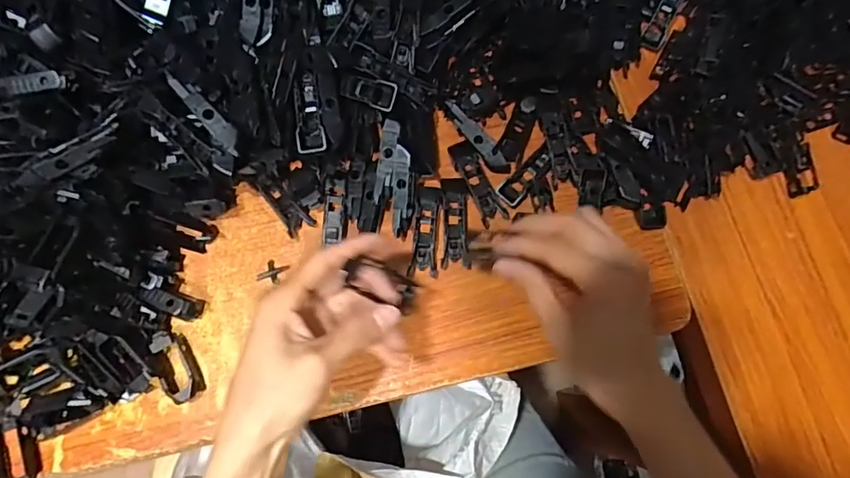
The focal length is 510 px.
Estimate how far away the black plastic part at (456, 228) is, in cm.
38.9
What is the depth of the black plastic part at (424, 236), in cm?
38.6
